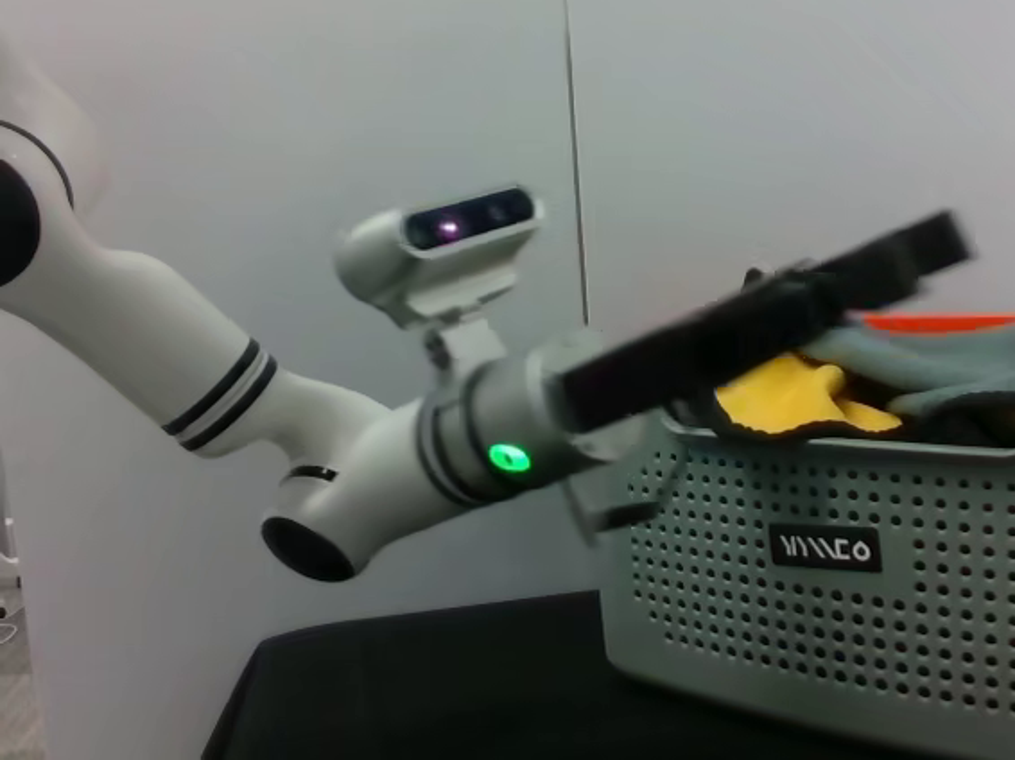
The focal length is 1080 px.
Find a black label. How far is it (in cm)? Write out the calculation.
Position in the image: (847, 549)
Edge pixels: (769, 545), (880, 550)
Apparent size = √((880 - 769)² + (550 - 545)²) = 111 px
Physical size ≈ 5.6 cm
Depth = focal length × physical size / apparent size = 1080 × 5.6 / 111 = 54.5 cm
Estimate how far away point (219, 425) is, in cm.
47.8
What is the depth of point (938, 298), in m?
0.83
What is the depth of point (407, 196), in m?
0.74
